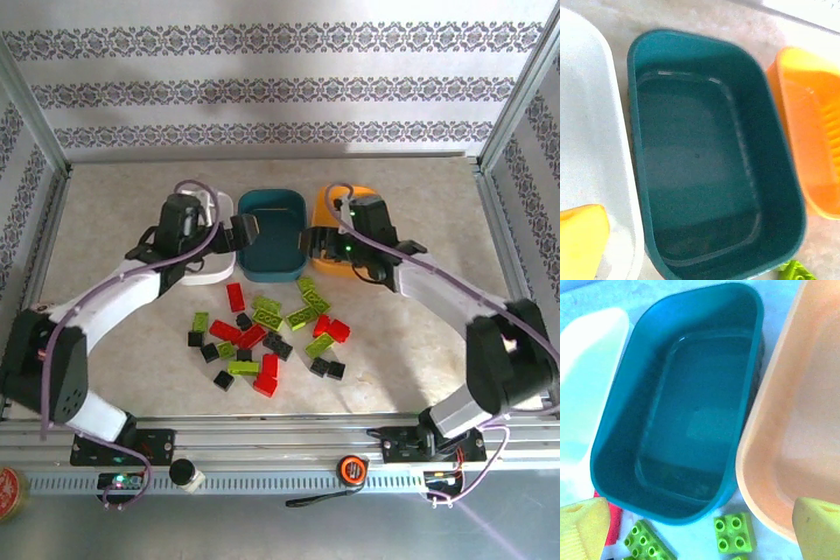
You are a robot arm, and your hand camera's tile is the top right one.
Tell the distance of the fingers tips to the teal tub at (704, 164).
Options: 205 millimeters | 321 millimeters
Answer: 205 millimeters
